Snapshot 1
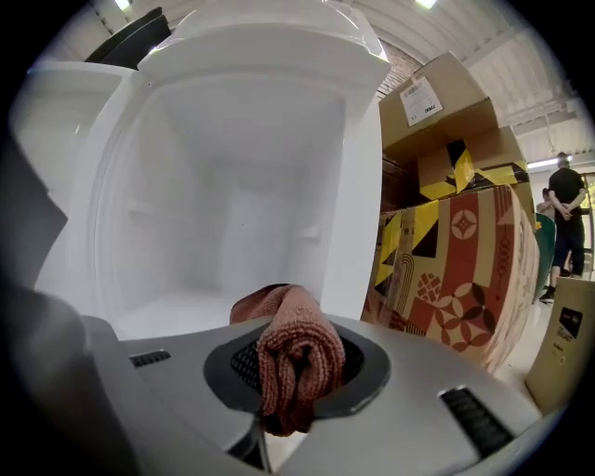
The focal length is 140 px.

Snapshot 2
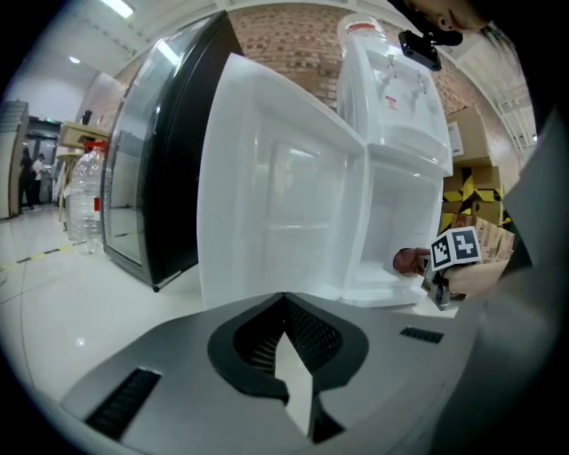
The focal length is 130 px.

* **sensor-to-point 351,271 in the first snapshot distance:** 10.1 centimetres.
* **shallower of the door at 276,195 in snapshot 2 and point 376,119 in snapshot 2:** The door at 276,195 in snapshot 2.
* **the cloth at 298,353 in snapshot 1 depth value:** 5.6 centimetres.
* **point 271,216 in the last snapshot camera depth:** 18.1 centimetres.
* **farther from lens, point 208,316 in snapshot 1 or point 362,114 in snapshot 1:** Point 208,316 in snapshot 1.
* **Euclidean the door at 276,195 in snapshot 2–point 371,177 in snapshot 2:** 24.0 centimetres.
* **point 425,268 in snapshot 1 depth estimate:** 16.7 centimetres.
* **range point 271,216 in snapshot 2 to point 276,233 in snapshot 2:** 2.7 centimetres.
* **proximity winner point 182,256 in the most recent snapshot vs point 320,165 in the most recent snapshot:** Point 320,165 in the most recent snapshot.
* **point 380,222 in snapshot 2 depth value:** 44.7 centimetres.
